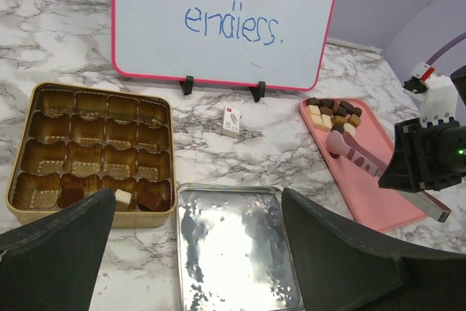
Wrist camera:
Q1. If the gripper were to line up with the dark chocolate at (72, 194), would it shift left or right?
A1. Should be left.

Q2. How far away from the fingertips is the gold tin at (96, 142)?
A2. The gold tin at (96, 142) is 291 millimetres away.

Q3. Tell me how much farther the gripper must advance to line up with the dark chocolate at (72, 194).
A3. Approx. 98 millimetres.

